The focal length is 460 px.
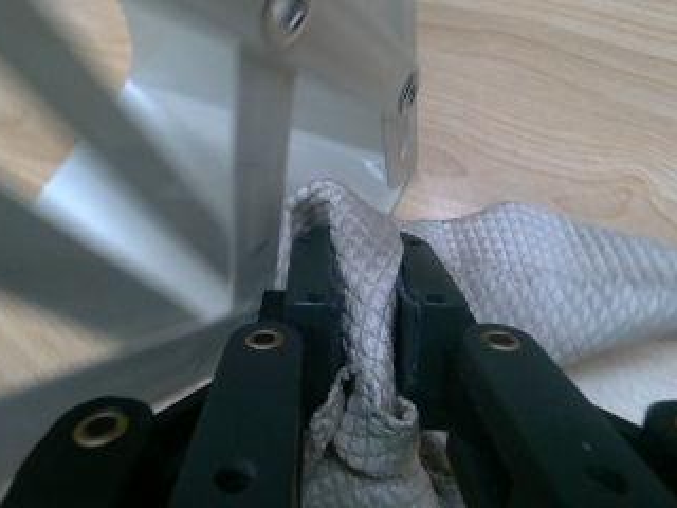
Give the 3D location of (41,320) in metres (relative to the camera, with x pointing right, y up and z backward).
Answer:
(-0.106, -0.024, -0.158)

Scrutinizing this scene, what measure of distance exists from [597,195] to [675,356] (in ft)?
0.173

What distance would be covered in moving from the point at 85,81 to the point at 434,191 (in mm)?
170

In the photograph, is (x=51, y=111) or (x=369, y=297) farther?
(x=51, y=111)

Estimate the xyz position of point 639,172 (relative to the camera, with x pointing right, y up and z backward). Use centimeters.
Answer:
(9.3, 2.5, -14.5)

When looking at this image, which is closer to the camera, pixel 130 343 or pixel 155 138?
pixel 130 343

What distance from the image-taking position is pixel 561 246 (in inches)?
4.30

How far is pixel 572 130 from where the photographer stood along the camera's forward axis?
0.156m

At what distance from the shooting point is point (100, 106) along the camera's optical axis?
199 mm

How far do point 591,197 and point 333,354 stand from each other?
10.8 centimetres

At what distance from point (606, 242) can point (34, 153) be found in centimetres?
21.6

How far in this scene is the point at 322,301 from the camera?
0.258ft

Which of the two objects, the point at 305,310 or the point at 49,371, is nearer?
the point at 305,310

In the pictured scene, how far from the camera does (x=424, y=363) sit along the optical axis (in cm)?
8.0

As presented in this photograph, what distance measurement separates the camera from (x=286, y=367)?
0.065 m

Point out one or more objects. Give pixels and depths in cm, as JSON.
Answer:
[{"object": "pale grey quilted cloth", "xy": [508, 263], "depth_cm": 10.8}]

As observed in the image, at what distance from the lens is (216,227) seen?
16.3 centimetres

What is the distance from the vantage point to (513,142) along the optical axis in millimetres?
157
